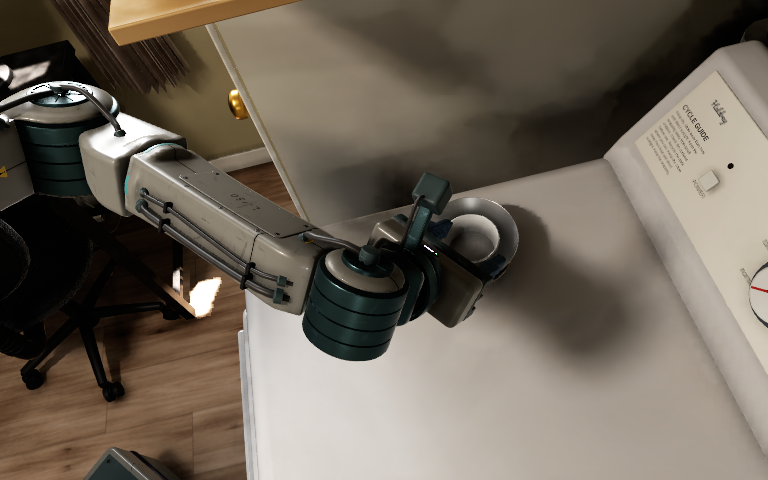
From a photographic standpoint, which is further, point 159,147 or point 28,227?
point 28,227

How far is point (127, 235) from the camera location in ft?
6.655

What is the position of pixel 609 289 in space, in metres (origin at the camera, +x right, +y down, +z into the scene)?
(0.291, 0.064, 0.707)

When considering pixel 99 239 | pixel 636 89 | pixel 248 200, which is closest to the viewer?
pixel 248 200

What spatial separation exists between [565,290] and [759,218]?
0.746 ft

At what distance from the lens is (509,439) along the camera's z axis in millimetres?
634

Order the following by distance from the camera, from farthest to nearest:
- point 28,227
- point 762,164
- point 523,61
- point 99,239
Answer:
point 28,227 → point 99,239 → point 523,61 → point 762,164

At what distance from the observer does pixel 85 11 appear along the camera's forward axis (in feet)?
4.562

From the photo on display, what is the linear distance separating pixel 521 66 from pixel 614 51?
0.147 m

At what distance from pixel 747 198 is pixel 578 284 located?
21.2 centimetres

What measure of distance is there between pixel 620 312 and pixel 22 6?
1606mm

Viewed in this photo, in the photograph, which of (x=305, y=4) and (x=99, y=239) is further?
(x=99, y=239)

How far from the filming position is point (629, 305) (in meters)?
0.694

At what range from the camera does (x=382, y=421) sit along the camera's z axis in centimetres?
66.4

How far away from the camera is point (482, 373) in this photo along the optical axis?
0.676 metres

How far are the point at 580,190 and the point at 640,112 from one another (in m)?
0.295

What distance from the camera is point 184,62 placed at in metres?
1.583

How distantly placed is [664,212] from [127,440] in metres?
1.600

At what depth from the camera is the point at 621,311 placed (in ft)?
2.267

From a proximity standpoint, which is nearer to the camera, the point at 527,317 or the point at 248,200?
the point at 248,200

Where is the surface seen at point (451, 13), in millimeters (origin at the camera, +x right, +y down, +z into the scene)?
(88, -295, 715)

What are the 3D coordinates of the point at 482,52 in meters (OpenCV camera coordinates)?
(0.140, -0.267, 0.782)

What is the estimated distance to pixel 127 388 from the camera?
5.671 ft
